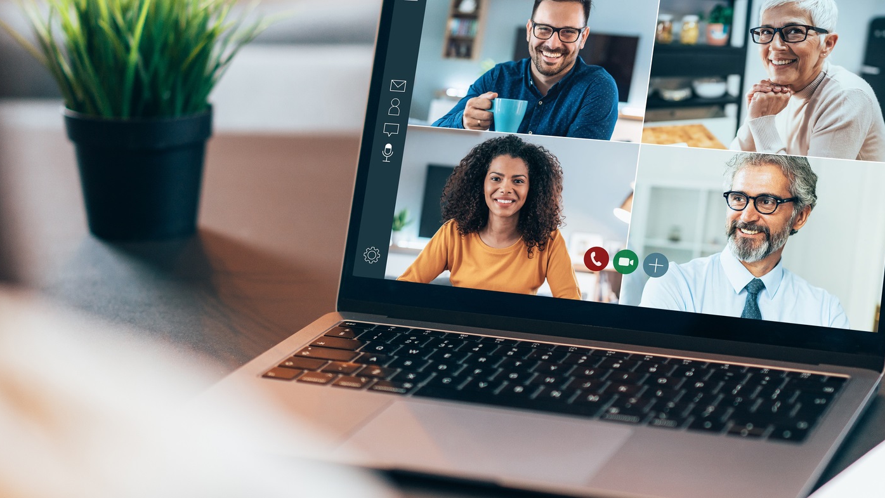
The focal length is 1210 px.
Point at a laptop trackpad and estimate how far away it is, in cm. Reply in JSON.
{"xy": [488, 443], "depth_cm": 51.0}
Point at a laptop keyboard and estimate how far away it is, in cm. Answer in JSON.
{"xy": [568, 382], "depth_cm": 56.9}
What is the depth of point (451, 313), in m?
0.66
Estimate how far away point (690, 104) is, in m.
0.65
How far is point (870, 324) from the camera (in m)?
0.61
